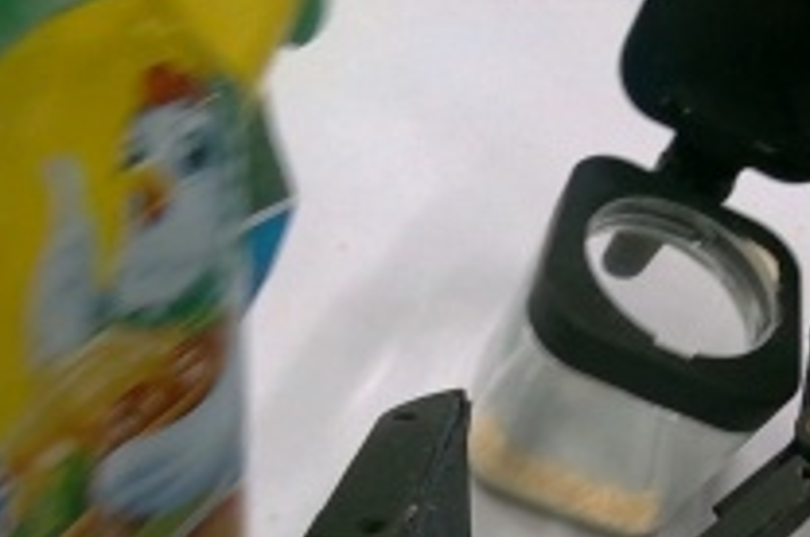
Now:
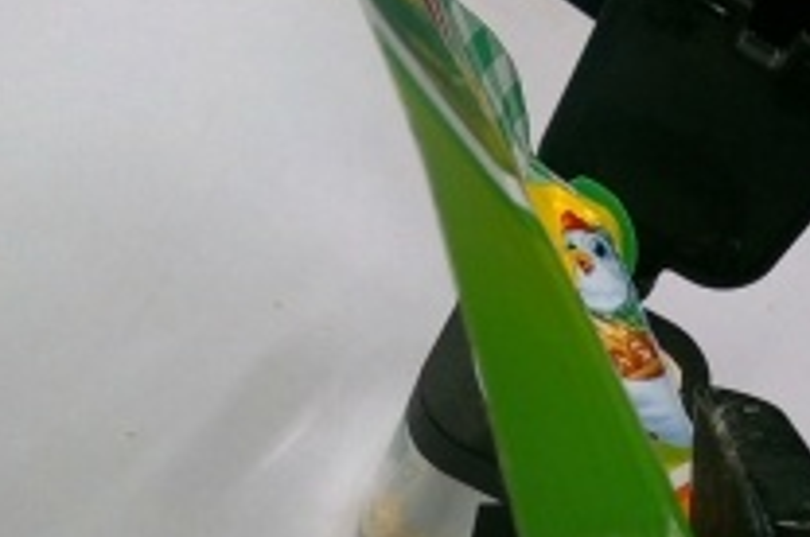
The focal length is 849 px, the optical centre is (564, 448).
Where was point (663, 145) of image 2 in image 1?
[746, 39]
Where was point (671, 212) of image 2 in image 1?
[751, 109]
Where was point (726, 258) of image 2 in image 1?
[805, 152]
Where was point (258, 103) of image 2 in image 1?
[289, 58]
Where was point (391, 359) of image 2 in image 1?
[459, 296]
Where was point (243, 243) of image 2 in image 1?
[299, 192]
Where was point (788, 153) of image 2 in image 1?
out of view
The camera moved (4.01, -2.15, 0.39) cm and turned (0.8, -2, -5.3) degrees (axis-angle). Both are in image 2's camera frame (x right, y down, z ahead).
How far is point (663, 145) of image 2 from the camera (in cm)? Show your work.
Match in image 1: (746, 39)
Lens distortion: small
Without the rotation = (746, 39) rotated by (-0.8, 2, 5.3) degrees = (813, 70)
Parallax in x = 813 - 663 = 150 px
Pixels from centre = 813 - 564 = 249 px
Depth = (focal length * move right - pixels from centre * move ahead) / parallax = (849 * 4.01 - 249 * 0.39) / 150 = (3404.49 - 97.11) / 150 = 3307.38 / 150 = 22.0 cm
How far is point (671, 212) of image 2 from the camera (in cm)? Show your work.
Match in image 1: (751, 109)
Lens distortion: small
Without the rotation = (751, 109) rotated by (-0.8, 2, 5.3) degrees = (811, 140)
Parallax in x = 811 - 671 = 140 px
Pixels from centre = 811 - 564 = 247 px
Depth = (focal length * move right - pixels from centre * move ahead) / parallax = (849 * 4.01 - 247 * 0.39) / 140 = (3404.49 - 96.33) / 140 = 3308.16 / 140 = 23.6 cm
